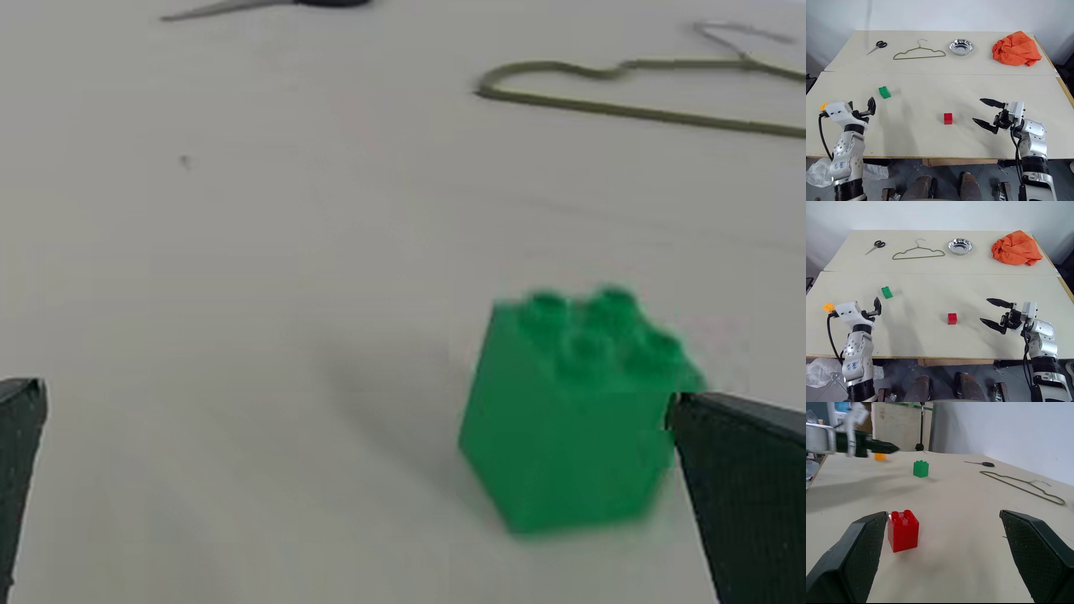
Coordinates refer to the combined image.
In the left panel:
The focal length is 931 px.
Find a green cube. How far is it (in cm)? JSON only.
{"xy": [574, 410], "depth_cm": 16.6}
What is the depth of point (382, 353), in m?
0.229
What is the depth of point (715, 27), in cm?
52.4
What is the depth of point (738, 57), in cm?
47.5
